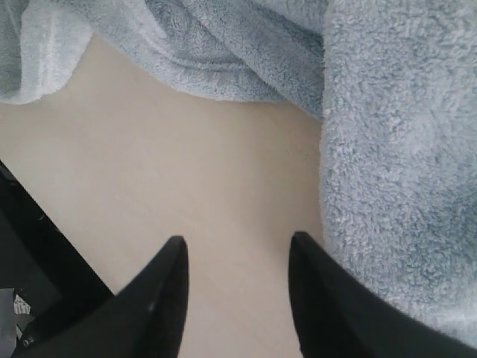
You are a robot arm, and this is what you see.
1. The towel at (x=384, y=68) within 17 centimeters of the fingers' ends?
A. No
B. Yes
B.
